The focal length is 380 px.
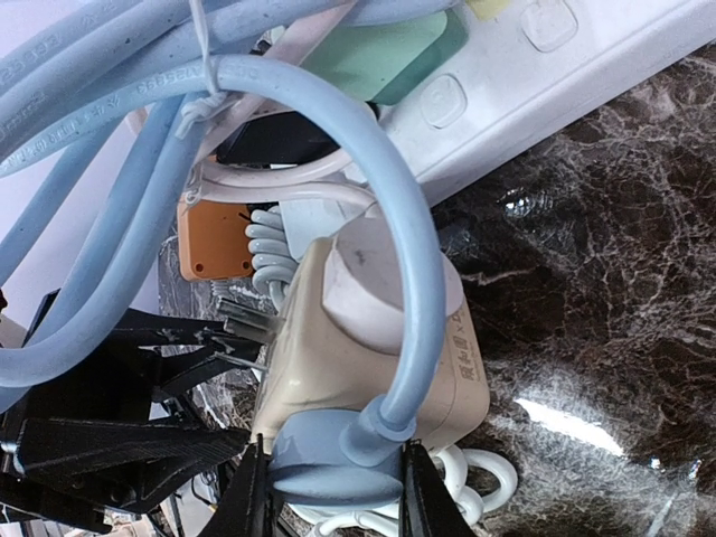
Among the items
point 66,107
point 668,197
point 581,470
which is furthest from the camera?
point 581,470

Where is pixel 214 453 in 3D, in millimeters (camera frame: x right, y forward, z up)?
(-42, 107, -58)

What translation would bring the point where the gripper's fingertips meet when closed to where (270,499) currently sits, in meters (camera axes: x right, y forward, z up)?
(-0.020, -0.008, -0.008)

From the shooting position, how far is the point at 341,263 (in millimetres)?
90

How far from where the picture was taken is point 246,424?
12.19 inches

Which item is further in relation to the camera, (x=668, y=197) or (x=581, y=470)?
(x=581, y=470)

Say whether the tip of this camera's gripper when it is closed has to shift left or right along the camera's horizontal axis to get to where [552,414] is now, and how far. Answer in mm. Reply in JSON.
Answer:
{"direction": "right", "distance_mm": 72}

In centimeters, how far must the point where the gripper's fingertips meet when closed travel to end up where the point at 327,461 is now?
2.1

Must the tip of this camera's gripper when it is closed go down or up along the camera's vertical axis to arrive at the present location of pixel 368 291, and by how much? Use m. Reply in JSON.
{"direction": "up", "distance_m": 0.047}

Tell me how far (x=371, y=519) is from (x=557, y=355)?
0.363 feet

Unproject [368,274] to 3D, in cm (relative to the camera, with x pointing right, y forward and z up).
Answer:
(0.5, 8.9, -0.1)

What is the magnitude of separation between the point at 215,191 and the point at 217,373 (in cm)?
7.5

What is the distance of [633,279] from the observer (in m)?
0.095

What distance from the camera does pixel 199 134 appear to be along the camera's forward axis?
7.3 centimetres

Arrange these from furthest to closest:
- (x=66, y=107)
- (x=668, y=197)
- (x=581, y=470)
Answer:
(x=581, y=470) > (x=668, y=197) > (x=66, y=107)

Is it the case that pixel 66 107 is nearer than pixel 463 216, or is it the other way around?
pixel 66 107

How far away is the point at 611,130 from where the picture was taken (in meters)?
0.096

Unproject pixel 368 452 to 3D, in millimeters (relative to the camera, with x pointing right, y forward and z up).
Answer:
(5, 76, -39)

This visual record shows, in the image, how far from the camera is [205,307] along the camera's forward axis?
0.369 metres

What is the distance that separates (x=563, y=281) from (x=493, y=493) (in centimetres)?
8.8

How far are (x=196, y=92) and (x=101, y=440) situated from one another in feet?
0.345

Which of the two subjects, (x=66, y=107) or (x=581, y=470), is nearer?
(x=66, y=107)

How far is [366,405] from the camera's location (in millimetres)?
78

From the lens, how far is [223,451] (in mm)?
107

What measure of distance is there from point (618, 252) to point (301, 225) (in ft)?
0.426

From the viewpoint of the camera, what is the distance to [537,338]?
12.1 centimetres

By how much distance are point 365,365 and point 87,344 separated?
6.1 cm
